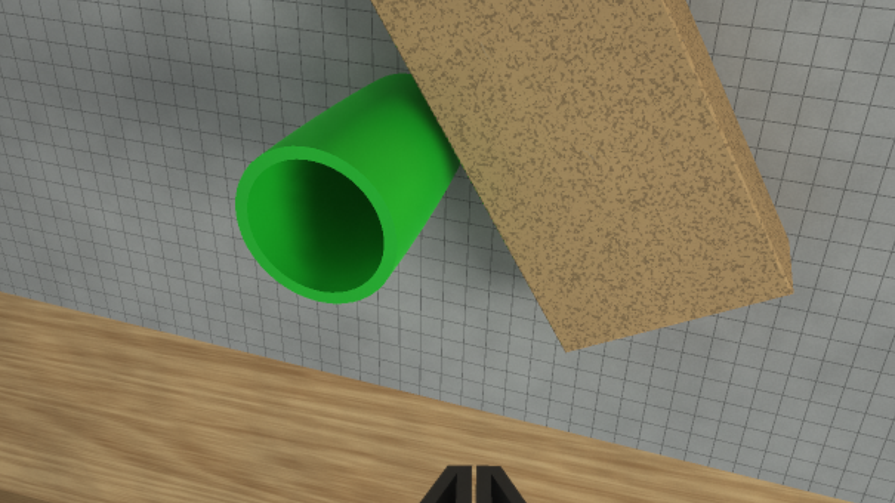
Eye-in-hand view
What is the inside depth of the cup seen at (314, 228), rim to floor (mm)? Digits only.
78

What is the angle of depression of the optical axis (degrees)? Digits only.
54

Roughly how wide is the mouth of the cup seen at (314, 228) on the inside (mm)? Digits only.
46

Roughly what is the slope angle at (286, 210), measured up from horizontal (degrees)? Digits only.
89

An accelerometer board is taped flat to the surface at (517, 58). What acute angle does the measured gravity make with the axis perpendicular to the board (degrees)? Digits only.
0

